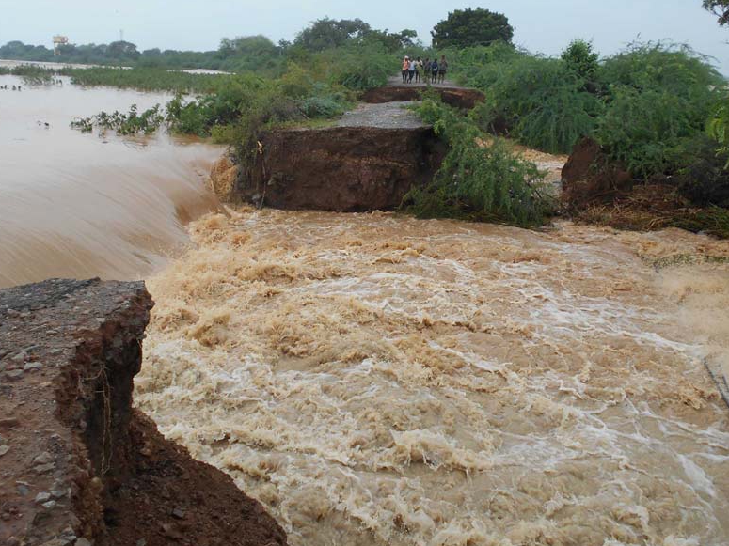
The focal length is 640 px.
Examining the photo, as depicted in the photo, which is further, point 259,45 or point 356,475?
point 259,45

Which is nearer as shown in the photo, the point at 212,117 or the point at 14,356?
the point at 14,356

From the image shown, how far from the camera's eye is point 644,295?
678 centimetres

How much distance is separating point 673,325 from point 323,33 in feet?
99.5

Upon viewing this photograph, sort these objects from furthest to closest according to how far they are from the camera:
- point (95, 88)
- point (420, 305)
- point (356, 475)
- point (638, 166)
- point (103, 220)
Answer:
1. point (95, 88)
2. point (638, 166)
3. point (103, 220)
4. point (420, 305)
5. point (356, 475)

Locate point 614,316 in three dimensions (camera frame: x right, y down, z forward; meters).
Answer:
(2.45, 0.42, 6.28)

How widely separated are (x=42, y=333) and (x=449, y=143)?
8077 millimetres

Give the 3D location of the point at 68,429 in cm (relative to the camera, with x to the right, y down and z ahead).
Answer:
(-104, 55, 222)

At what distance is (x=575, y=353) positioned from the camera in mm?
5529

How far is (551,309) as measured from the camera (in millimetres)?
6422

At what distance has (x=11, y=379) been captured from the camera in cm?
249

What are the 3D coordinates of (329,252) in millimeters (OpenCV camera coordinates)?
(-441, -261, 8091)

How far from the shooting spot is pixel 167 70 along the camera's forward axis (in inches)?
1324

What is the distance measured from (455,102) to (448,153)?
6946 mm

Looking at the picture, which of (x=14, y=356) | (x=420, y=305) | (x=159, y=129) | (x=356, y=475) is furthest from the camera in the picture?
(x=159, y=129)

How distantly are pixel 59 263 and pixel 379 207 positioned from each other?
4.93 m

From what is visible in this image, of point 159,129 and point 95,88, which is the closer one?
point 159,129

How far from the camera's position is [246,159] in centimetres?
1056

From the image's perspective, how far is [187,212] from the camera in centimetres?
959

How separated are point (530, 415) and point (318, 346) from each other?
1.85 metres

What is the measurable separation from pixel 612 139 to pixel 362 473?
335 inches

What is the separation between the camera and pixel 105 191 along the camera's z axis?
879 cm

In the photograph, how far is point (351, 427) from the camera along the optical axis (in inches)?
174
